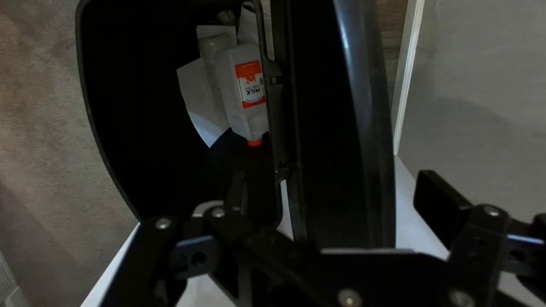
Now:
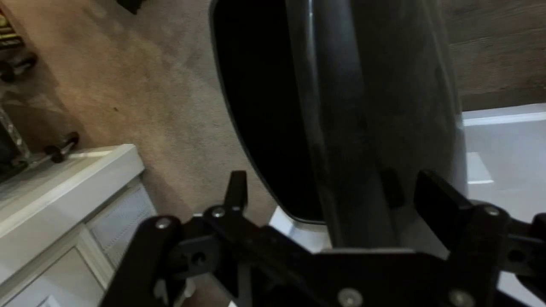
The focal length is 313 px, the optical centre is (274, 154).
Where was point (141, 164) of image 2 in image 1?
out of view
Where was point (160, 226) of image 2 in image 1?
on the gripper
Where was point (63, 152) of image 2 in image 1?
out of view
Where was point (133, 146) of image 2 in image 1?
out of view
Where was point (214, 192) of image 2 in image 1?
[71, 200]
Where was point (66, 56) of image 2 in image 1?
out of view
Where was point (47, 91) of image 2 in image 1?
out of view
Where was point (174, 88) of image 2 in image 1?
[31, 76]
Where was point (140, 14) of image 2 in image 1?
out of view
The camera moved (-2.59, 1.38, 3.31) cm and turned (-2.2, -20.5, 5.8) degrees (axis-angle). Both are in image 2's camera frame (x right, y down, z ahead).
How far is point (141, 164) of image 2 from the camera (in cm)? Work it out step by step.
Same point in image 1: out of view, so can't triangulate
Estimated depth ≈ 141.5 cm
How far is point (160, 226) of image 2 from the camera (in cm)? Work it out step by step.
Same point in image 1: it moves with the camera, so can't triangulate
Estimated depth ≈ 10.4 cm
